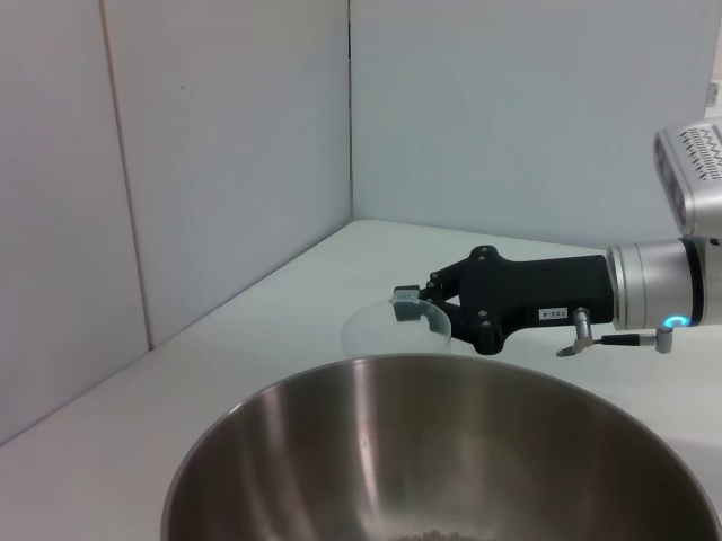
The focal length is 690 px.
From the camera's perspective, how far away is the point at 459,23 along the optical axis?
0.753 m

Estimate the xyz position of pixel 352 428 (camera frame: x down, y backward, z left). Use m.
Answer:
(0.087, -0.382, 0.001)

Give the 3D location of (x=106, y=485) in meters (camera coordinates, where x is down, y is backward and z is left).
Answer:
(0.130, -0.424, 0.151)

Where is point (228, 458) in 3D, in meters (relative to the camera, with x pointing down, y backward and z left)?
(0.089, -0.330, 0.060)

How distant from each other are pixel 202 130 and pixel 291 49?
164 mm

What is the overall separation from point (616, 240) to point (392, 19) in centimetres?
35.4

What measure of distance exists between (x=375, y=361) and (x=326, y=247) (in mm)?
425

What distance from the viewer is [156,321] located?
0.574 metres

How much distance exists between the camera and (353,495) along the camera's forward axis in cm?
37.9

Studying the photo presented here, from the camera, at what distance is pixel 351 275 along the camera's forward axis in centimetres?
71.9

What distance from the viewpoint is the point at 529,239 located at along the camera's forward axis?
81.0 cm

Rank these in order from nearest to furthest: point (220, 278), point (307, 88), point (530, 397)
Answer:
point (530, 397)
point (220, 278)
point (307, 88)

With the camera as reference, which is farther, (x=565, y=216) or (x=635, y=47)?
(x=565, y=216)

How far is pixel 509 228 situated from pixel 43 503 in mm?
580

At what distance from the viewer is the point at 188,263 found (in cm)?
60.0

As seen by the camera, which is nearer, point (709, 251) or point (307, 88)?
point (709, 251)

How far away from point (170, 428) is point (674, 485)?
0.317m

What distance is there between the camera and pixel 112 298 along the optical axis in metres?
0.525

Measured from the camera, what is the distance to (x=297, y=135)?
73.2 cm

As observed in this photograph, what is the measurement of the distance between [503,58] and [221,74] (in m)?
0.320

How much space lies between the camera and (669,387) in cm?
51.1

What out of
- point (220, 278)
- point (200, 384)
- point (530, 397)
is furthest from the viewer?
point (220, 278)

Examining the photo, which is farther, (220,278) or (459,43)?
(459,43)
